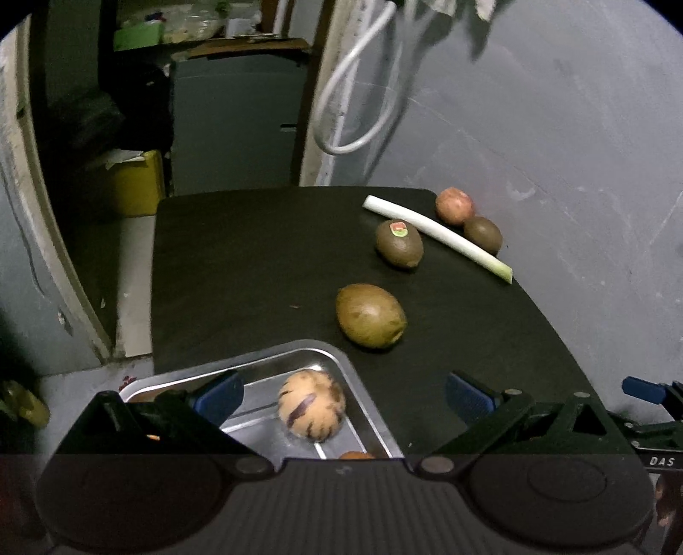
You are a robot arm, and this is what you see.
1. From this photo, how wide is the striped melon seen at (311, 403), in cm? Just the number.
4.7
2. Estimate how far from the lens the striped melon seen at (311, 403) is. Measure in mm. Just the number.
204
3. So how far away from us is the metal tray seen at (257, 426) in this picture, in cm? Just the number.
22.7
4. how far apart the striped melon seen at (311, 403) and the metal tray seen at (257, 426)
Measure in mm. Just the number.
60
